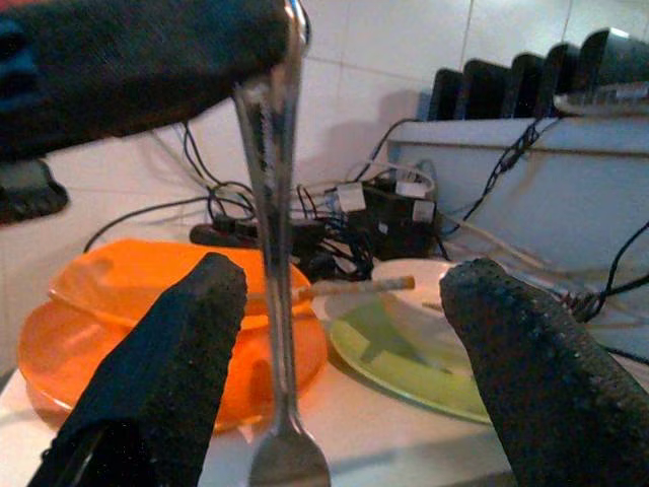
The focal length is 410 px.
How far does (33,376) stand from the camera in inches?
10.12

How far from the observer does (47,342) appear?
0.959ft

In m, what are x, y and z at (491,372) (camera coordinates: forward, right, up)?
(0.083, 0.034, -0.027)

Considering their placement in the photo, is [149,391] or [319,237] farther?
[319,237]

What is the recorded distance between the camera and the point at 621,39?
1.630ft

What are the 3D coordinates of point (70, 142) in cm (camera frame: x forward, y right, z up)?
(10.2, -6.3, 2.4)

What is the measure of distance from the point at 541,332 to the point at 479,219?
0.57m

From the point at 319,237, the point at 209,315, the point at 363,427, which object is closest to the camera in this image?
the point at 209,315

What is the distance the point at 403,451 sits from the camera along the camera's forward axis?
0.24 m

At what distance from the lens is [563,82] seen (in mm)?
555

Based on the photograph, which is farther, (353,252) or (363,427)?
(353,252)

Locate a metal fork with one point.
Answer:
(272, 255)

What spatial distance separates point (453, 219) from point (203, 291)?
0.61m

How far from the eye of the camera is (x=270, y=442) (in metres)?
0.14

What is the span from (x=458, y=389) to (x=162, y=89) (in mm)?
298

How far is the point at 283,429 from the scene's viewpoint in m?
0.14

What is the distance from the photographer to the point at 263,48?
0.326ft

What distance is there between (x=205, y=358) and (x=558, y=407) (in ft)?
0.20
